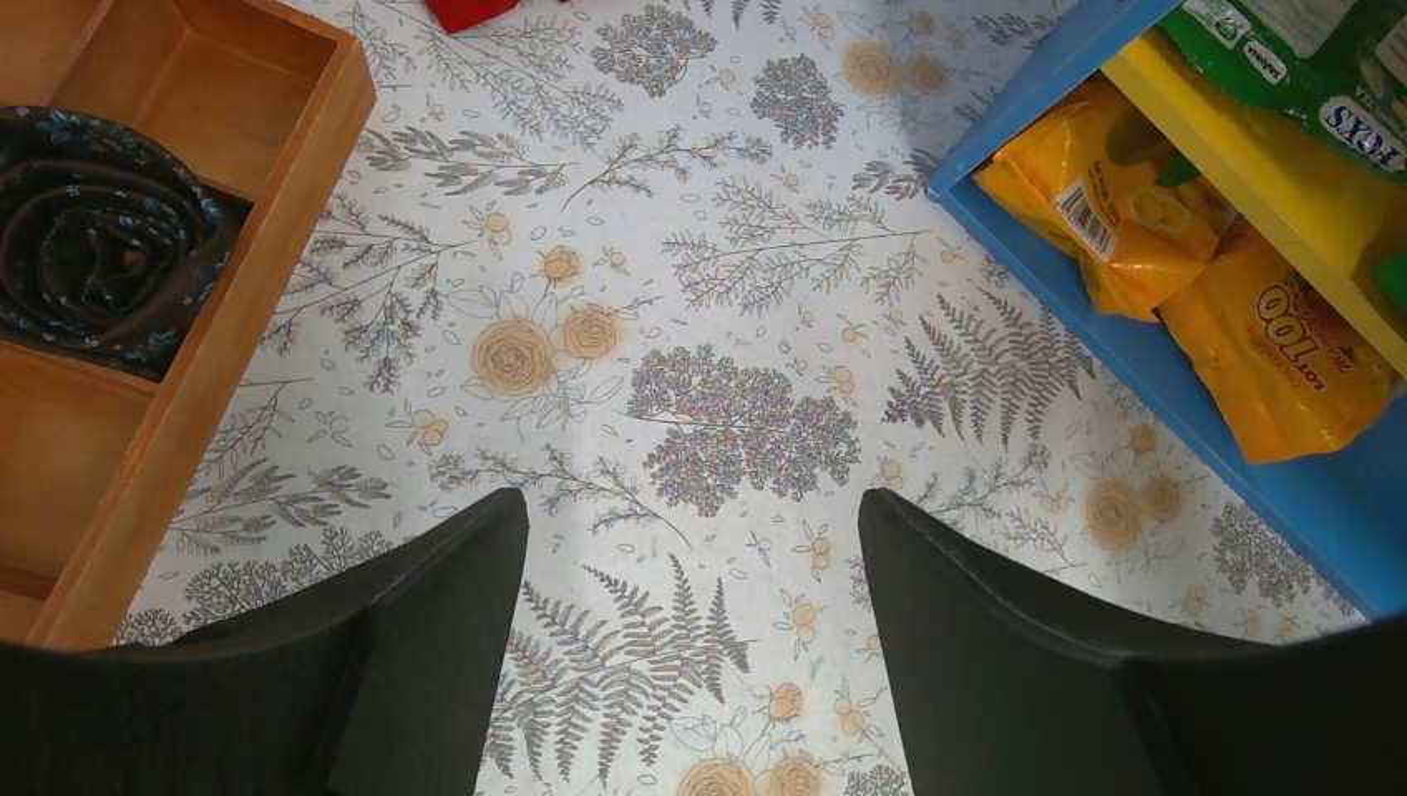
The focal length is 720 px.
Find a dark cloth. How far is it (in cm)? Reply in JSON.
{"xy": [120, 232], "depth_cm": 28.6}
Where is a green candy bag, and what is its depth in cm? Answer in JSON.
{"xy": [1301, 57], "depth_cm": 30.6}
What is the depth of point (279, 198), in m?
0.294
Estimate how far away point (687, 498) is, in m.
0.365
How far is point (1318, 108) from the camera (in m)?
0.307
